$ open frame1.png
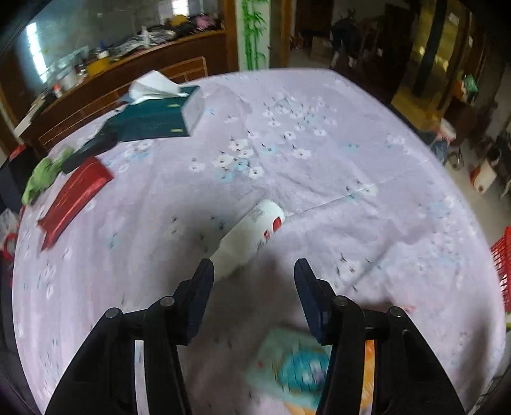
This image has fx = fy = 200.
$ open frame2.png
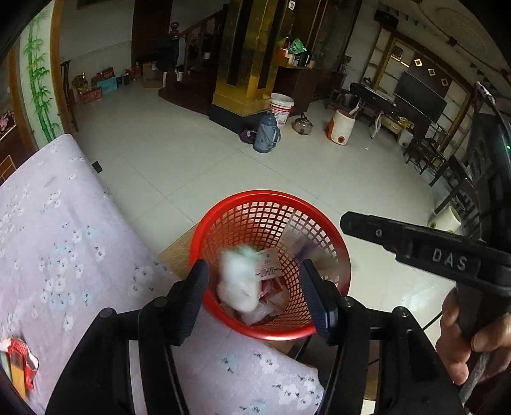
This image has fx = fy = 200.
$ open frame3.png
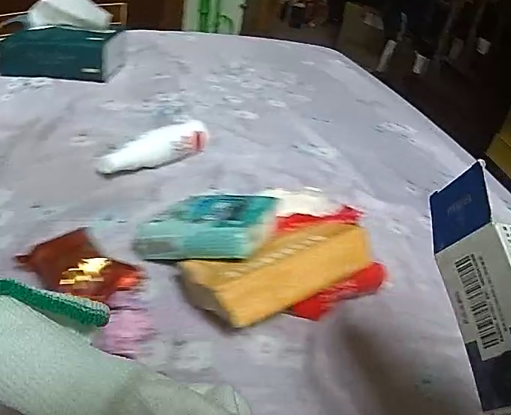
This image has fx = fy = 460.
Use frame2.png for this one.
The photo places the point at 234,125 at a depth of 1867 mm.
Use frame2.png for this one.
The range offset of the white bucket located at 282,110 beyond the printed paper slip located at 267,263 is 1679 mm.
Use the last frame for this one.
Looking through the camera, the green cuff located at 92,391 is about 89 mm away.
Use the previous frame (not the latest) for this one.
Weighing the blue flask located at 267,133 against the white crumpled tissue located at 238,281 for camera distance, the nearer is the white crumpled tissue.
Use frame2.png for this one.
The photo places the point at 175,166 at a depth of 1453 mm.
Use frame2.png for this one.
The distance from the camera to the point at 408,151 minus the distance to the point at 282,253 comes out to 2443 mm.
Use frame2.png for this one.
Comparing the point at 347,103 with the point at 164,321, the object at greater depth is the point at 347,103.
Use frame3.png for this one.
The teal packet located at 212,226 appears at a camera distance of 262 mm.
